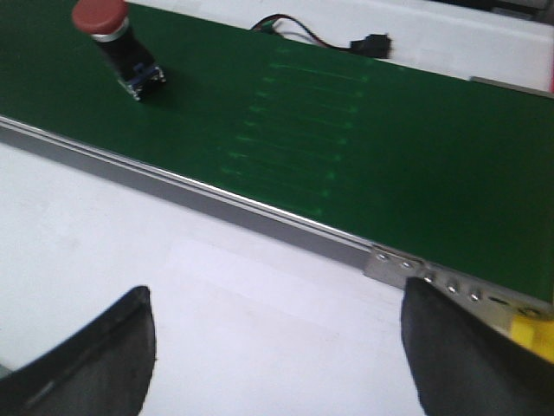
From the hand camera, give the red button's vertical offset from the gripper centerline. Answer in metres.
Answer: Offset is 0.082 meters up.
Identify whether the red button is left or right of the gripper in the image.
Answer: Left for the red button.
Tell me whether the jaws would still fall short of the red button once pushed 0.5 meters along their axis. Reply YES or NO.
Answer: NO
